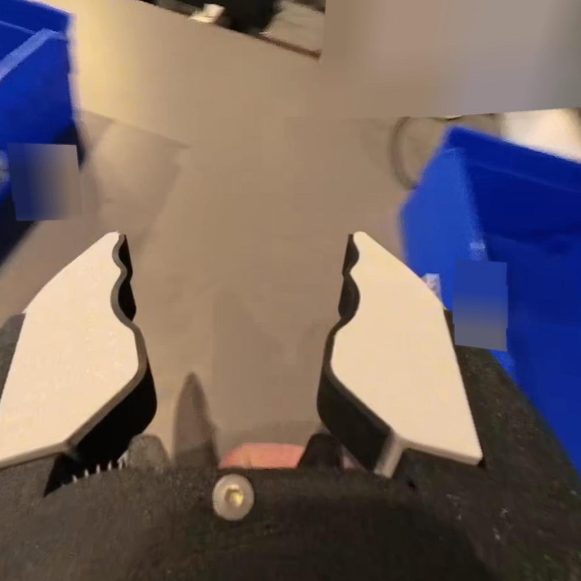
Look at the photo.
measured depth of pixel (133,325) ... 3 inches
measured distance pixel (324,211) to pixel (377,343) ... 12 inches
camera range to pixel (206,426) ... 9 inches
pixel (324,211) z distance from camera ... 15 inches
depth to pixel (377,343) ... 3 inches
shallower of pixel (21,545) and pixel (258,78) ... pixel (21,545)
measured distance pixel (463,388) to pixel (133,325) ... 3 inches
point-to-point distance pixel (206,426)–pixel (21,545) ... 8 inches
